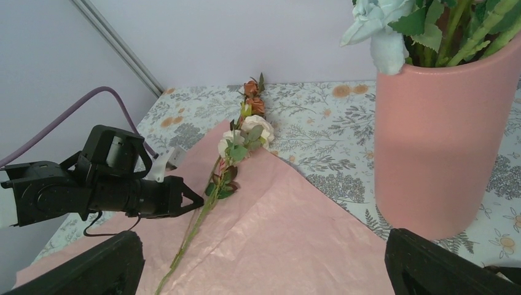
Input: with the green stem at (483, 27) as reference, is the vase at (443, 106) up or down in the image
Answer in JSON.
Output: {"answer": "down"}
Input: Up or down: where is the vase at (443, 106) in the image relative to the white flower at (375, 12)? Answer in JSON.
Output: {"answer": "down"}
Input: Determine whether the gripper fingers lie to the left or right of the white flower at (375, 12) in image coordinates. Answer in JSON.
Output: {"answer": "left"}
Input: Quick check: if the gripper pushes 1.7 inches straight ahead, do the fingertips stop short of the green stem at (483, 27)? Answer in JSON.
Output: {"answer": true}
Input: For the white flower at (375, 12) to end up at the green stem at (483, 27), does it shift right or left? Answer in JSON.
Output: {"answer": "right"}
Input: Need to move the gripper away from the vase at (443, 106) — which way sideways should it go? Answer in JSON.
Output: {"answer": "left"}
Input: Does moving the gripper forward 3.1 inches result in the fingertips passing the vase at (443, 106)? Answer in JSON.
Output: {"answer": false}
